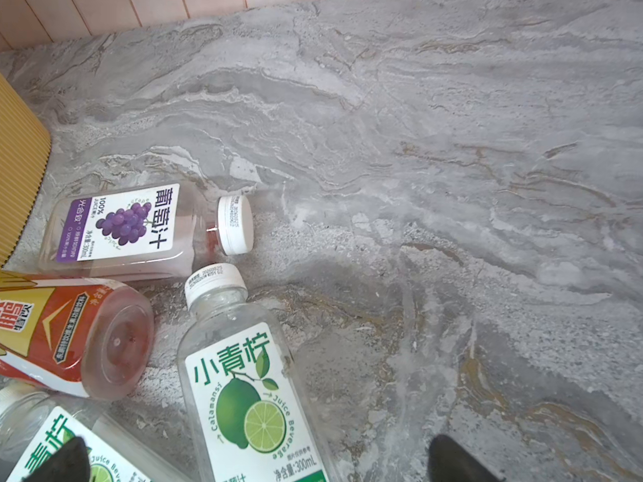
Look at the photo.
Operator: Which of the point at <258, 448> and the point at <602, 36> is at the front, depth-wise? Reply in plain English.
Robot: Between the point at <258, 448> and the point at <602, 36>, the lens is nearest to the point at <258, 448>.
Operator: How far is the point at <160, 431> from the point at <85, 415>? Reply in plain English.
Robot: The distance of the point at <160, 431> from the point at <85, 415> is about 2.0in.
Operator: What's the as-the-crow-flies distance from the point at <258, 448> to the point at <280, 130>? Reply in plain English.
Robot: The distance separating the point at <258, 448> and the point at <280, 130> is roughly 9.5in.
